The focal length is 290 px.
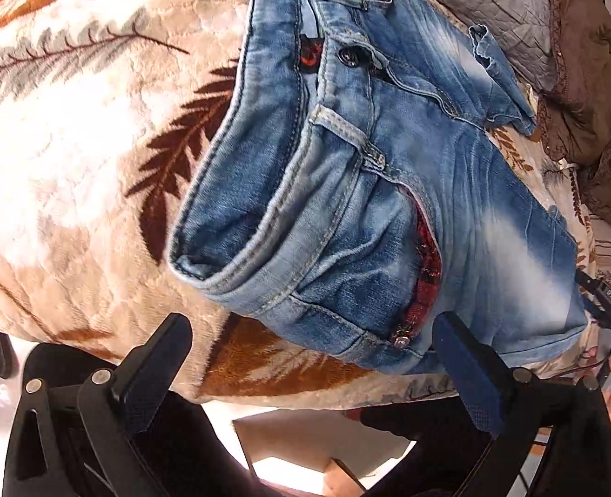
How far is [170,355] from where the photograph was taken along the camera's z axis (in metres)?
0.090

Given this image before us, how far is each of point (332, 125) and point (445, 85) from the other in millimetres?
178

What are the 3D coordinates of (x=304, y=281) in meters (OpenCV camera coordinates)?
(0.000, 0.015, 0.130)

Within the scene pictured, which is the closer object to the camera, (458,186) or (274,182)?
(274,182)

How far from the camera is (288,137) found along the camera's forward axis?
0.142 m

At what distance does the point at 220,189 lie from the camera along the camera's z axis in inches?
4.94

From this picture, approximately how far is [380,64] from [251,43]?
3.68 inches

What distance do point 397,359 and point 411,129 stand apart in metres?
0.164

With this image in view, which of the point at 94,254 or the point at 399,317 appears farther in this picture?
the point at 399,317

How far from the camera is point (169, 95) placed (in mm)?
128

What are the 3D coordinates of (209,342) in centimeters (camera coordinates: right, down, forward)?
(-5.0, 4.9, 13.7)

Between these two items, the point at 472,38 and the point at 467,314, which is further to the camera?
the point at 472,38

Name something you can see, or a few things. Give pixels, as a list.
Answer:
- leaf-print blanket (70, 136)

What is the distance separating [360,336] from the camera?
144 mm

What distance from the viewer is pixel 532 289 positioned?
25.0 centimetres

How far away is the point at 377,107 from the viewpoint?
176mm

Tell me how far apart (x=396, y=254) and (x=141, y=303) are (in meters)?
0.132

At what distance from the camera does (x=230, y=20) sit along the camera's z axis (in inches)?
5.94
